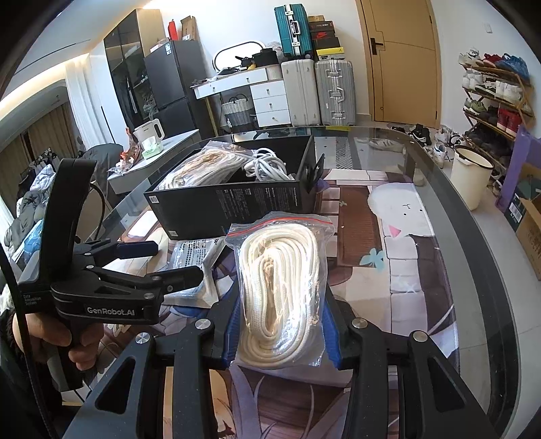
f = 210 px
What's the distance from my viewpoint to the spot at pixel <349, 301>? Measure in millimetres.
Around 151 mm.
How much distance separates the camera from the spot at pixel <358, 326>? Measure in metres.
Close to 0.074 m.
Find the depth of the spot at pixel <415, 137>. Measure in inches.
Around 53.4 in.
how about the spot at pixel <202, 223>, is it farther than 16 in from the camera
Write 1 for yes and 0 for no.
0
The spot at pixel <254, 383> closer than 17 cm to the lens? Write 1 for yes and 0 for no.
1
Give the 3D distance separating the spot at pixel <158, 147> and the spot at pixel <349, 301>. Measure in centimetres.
Straight line: 131.6 cm.
